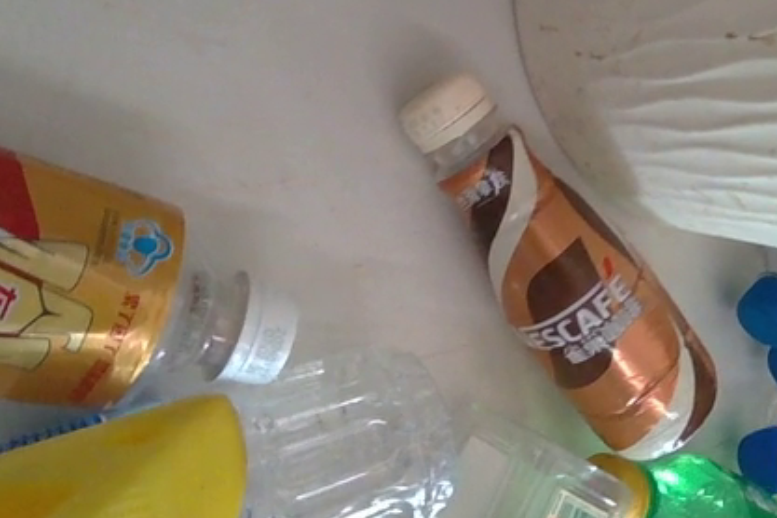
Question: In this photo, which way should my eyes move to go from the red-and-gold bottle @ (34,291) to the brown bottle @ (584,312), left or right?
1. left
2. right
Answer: 2.

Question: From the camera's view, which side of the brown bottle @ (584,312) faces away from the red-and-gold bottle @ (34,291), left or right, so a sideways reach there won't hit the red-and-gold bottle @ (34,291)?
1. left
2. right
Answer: 2.

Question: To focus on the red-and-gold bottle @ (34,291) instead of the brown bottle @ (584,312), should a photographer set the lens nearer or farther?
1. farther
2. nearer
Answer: 2.

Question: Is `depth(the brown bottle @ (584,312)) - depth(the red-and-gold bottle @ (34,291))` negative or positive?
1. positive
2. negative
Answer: 1.

